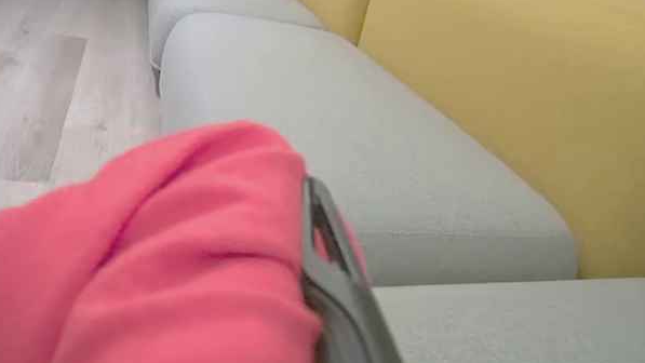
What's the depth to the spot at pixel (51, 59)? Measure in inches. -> 73.7 inches.
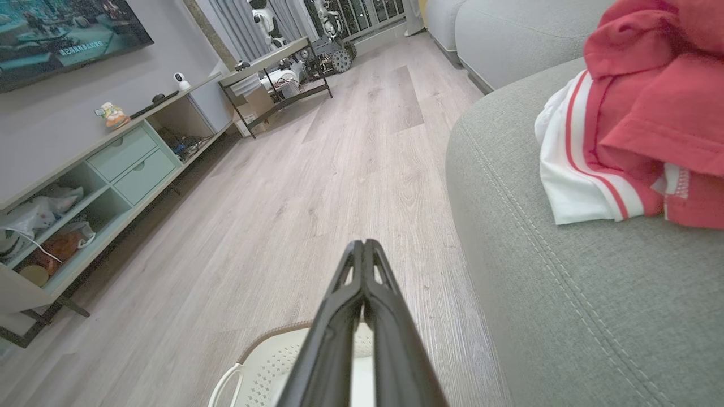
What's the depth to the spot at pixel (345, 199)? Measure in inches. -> 41.9 inches.
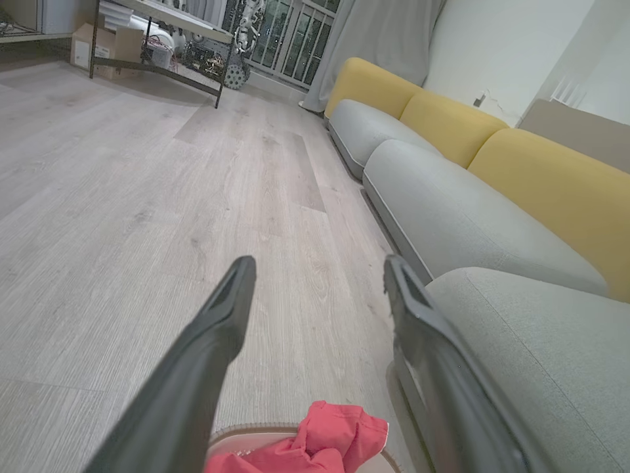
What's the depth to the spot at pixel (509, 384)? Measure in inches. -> 18.4 inches.
